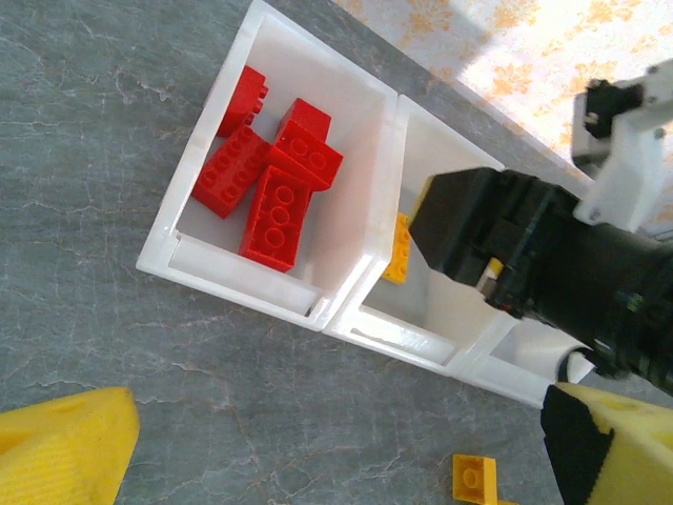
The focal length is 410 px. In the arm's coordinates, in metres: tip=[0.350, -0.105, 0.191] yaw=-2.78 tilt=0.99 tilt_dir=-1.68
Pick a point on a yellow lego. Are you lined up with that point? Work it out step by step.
Yellow lego: pixel (395, 273)
Going straight down, the gripper lands at: (159, 417)
Offset right in the picture ≈ 0.167 m
Offset up in the picture ≈ 0.112 m
Picture right, in the arm's axes = (cos(yaw), sin(yaw)) = (cos(-2.78), sin(-2.78)) = (-0.935, -0.354)
Picture up, in the arm's axes = (-sin(yaw), cos(yaw)) = (0.354, -0.935)
Move = offset right × picture right + offset up × picture up = 0.167 × (-0.935, -0.354) + 0.112 × (0.354, -0.935) = (-0.116, -0.164) m
Target = tip + move = (0.350, -0.105) + (-0.116, -0.164) = (0.234, -0.269) m
Distance to move = √((-0.116)² + (-0.164)²) = 0.201 m
Lined up (within 0.02 m)? 0.201 ≥ 0.02, so no
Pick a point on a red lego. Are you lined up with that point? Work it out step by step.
Red lego: pixel (271, 234)
Going straight down, the gripper lands at: (159, 417)
Offset right in the picture ≈ 0.043 m
Offset up in the picture ≈ 0.108 m
Picture right, in the arm's axes = (cos(yaw), sin(yaw)) = (cos(-2.78), sin(-2.78)) = (-0.935, -0.354)
Picture up, in the arm's axes = (-sin(yaw), cos(yaw)) = (0.354, -0.935)
Move = offset right × picture right + offset up × picture up = 0.043 × (-0.935, -0.354) + 0.108 × (0.354, -0.935) = (-0.002, -0.116) m
Target = tip + move = (0.350, -0.105) + (-0.002, -0.116) = (0.348, -0.221) m
Distance to move = √((-0.002)² + (-0.116)²) = 0.116 m
Lined up (within 0.02 m)? 0.116 ≥ 0.02, so no
